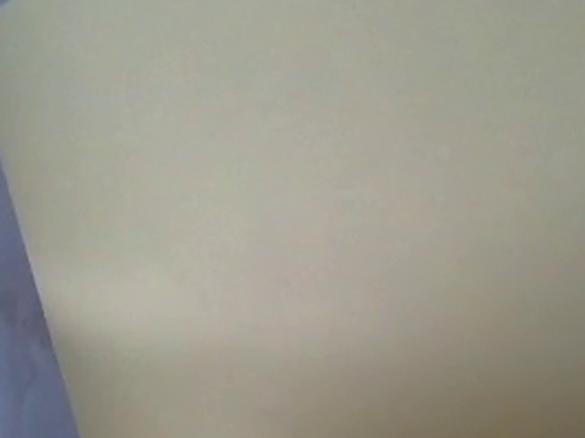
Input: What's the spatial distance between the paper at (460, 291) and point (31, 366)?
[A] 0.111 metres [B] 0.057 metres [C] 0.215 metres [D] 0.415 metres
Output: A
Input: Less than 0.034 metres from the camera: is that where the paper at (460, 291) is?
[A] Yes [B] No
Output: B
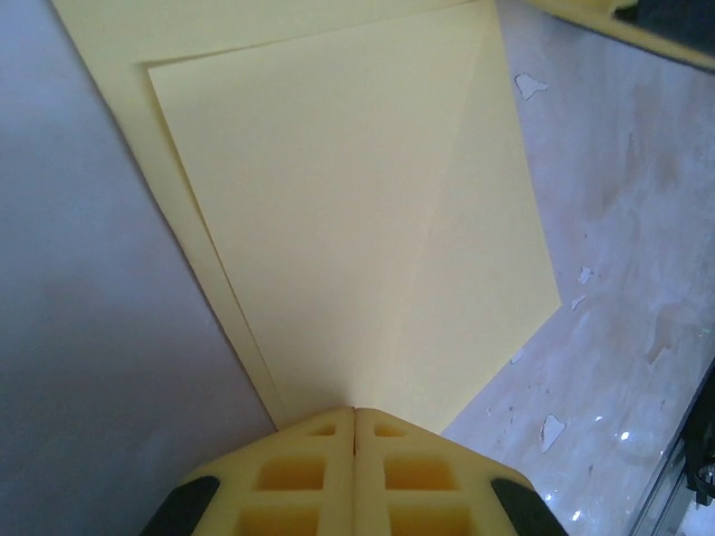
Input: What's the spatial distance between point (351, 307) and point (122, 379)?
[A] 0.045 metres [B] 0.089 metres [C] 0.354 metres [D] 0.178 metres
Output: A
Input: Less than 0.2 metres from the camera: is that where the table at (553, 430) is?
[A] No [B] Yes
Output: B
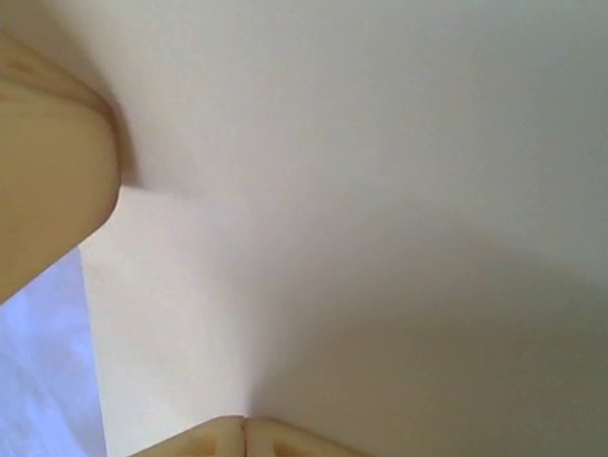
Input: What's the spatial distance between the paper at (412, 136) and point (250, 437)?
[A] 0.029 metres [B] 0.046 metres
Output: B
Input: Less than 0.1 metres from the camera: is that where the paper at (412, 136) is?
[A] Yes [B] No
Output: A
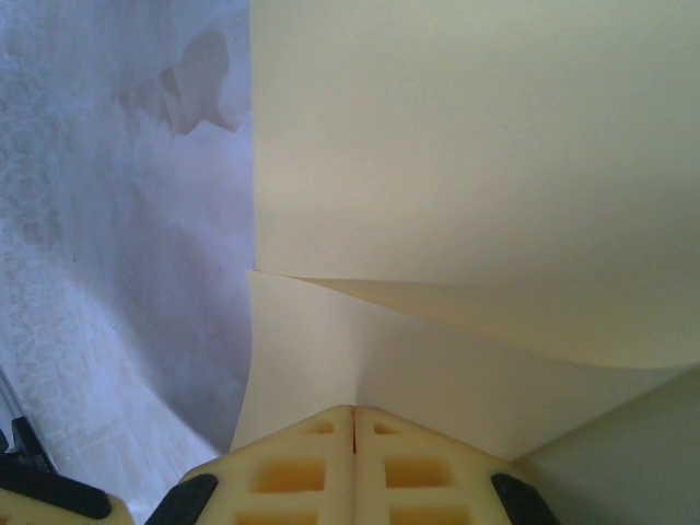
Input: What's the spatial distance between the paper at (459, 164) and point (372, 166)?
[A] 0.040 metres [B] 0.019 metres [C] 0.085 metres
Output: B
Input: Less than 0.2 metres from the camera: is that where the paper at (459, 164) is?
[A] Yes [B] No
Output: A
